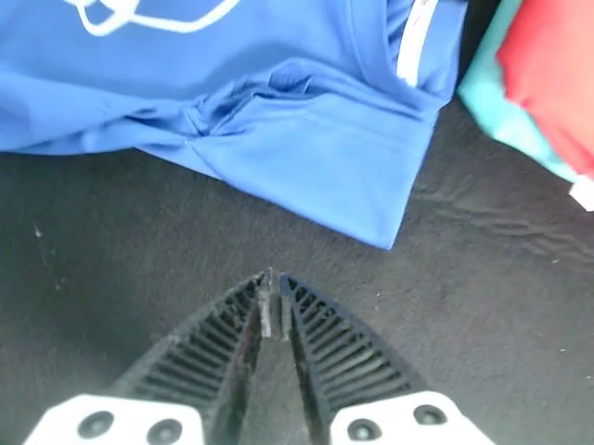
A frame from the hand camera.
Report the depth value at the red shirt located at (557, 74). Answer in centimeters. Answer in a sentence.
By my estimate, the red shirt located at (557, 74) is 21.4 centimetres from the camera.
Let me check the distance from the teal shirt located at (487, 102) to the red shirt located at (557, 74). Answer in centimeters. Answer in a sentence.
Going straight from the teal shirt located at (487, 102) to the red shirt located at (557, 74) covers 3.6 centimetres.
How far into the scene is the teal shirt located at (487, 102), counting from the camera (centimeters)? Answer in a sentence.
The teal shirt located at (487, 102) sits 24.1 centimetres from the camera.
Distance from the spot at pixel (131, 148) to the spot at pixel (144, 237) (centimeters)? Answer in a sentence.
Measured in 3D, the distance from the spot at pixel (144, 237) to the spot at pixel (131, 148) is 5.5 centimetres.
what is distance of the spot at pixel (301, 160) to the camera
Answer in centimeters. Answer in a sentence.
Along the camera's viewing axis, the spot at pixel (301, 160) is 26.0 centimetres out.
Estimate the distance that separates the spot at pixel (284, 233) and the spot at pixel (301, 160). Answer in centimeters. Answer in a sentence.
The segment joining the spot at pixel (284, 233) and the spot at pixel (301, 160) has a length of 4.7 centimetres.
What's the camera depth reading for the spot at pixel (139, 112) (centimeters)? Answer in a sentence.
The z-distance from the camera to the spot at pixel (139, 112) is 24.5 centimetres.
